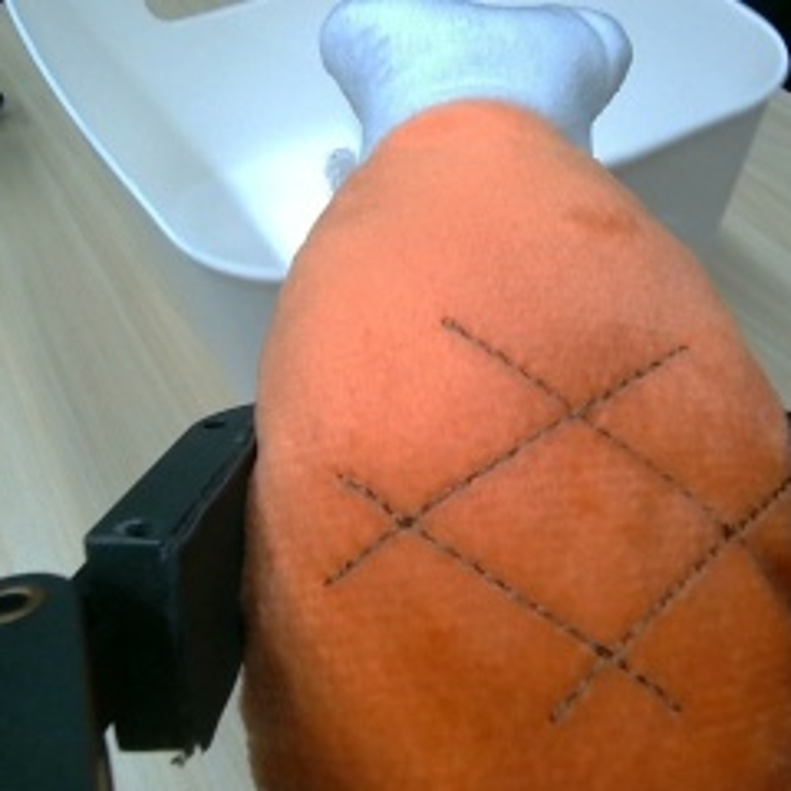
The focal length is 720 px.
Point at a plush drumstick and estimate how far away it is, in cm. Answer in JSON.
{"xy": [528, 552], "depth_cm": 6.9}
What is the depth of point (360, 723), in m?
0.066
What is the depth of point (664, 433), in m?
0.075
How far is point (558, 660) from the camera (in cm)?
6.7
